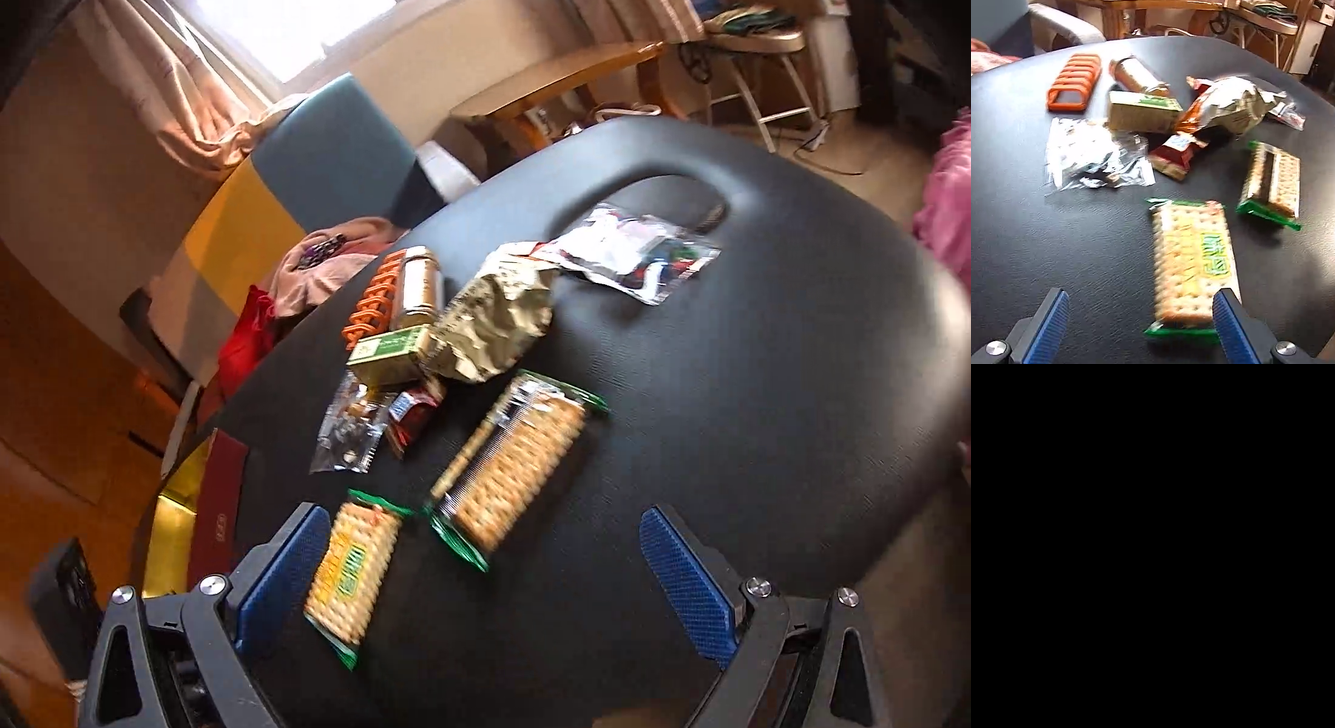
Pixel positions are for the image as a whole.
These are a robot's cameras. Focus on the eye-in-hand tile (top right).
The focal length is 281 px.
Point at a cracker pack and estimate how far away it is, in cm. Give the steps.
Pixel: (1193, 264)
Opposite edges: (1153, 264), (1234, 263)
Span in the image = √((1234 - 1153)² + (264 - 263)²) = 81 px
Real span ≈ 5.4 cm
Depth = focal length × real span / span in the image = 281 × 5.4 / 81 = 18.7 cm
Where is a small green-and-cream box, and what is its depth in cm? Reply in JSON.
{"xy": [1142, 113], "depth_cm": 26.4}
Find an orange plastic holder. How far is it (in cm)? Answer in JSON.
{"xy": [1074, 81], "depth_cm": 31.0}
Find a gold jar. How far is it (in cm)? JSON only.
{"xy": [1138, 75], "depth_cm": 30.6}
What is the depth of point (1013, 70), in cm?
37.9
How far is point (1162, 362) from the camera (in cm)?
15.9
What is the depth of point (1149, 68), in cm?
40.4
